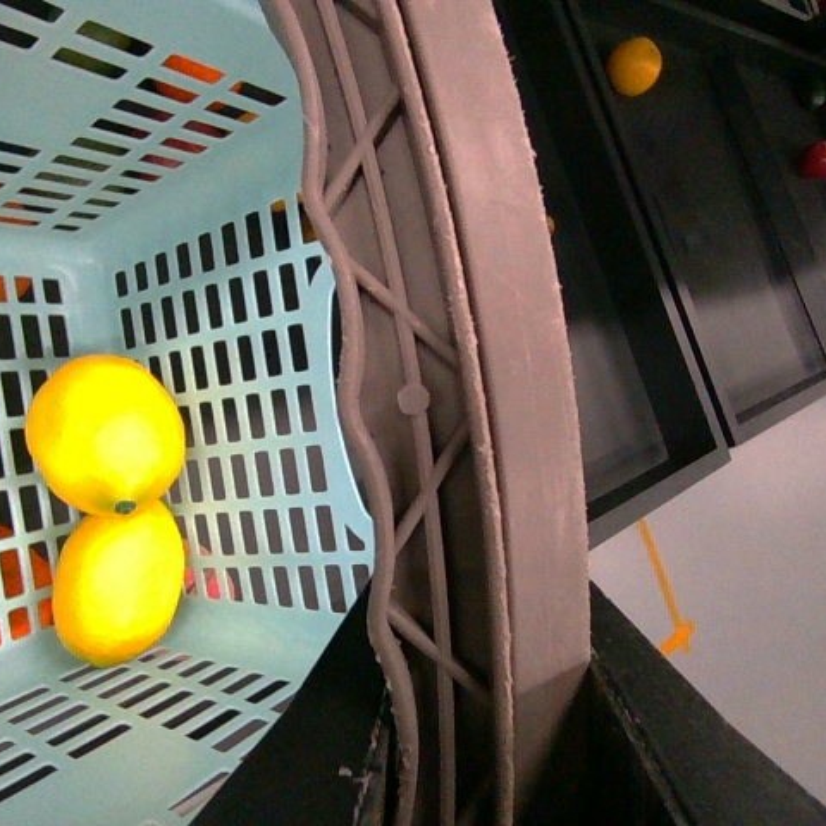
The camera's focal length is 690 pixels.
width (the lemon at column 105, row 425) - 5.9 cm.
